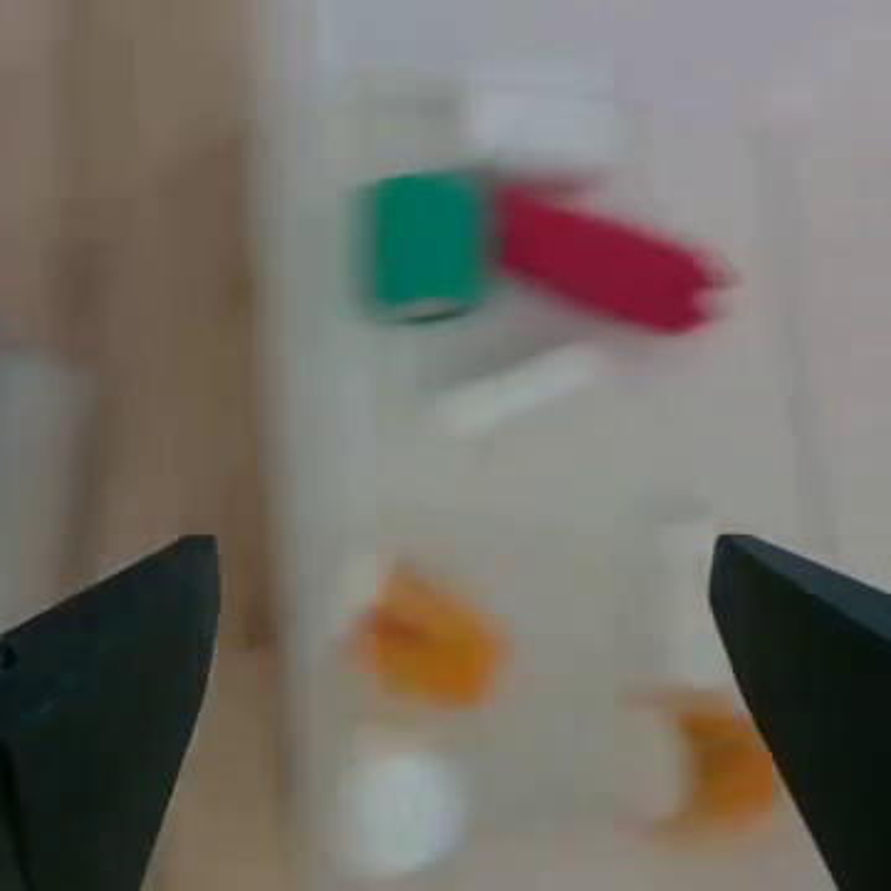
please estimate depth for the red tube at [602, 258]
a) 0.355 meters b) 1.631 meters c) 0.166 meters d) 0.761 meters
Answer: a)
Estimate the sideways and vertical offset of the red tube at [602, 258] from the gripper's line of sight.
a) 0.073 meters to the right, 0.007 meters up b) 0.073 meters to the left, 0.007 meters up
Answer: a)
